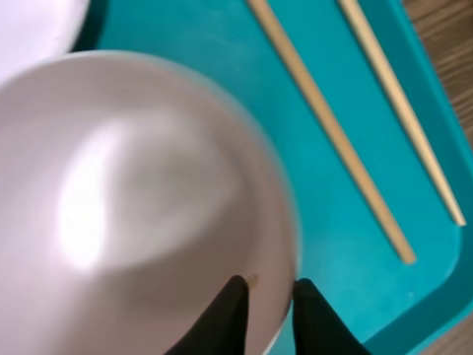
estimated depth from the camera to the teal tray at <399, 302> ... 7.5 inches
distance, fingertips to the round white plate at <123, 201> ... 2.3 inches
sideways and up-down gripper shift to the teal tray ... right: 3.0 inches, down: 3.1 inches
